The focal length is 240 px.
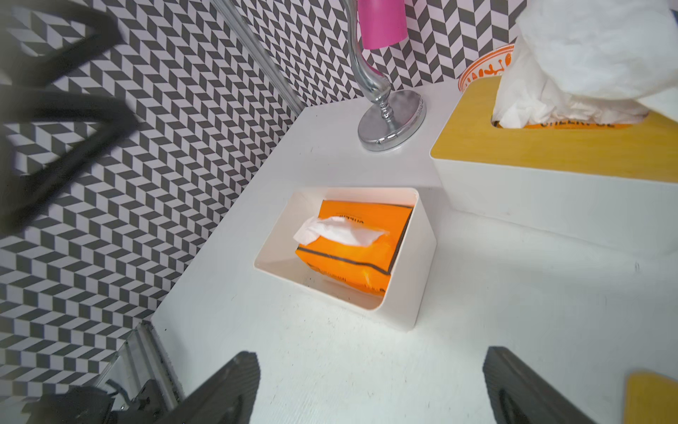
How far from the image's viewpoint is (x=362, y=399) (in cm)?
26.1

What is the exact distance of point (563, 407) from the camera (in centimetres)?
6.2

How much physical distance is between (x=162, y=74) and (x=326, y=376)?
693 millimetres

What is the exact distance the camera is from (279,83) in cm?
74.1

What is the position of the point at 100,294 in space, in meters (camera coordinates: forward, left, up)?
(0.523, 0.562, -0.151)

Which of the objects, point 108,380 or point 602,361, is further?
point 108,380

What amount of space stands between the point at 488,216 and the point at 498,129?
10.1cm

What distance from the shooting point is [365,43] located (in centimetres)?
40.4

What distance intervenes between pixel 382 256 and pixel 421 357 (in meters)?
0.11

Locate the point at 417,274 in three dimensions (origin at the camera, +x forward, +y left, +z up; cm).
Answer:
(26.6, -7.1, -5.6)

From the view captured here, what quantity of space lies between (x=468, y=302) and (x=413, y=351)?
78 mm

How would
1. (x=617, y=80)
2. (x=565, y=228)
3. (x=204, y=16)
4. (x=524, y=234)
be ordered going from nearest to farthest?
(x=617, y=80)
(x=565, y=228)
(x=524, y=234)
(x=204, y=16)

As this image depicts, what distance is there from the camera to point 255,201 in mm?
609

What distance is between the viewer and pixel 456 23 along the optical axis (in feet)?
1.31

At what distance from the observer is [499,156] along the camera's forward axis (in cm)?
20.9

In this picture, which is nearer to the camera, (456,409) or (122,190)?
(456,409)

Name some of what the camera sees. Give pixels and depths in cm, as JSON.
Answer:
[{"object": "box", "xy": [414, 264], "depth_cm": 25.8}, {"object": "pack", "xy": [352, 253], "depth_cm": 26.7}]

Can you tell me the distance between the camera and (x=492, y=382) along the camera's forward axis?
0.09 meters
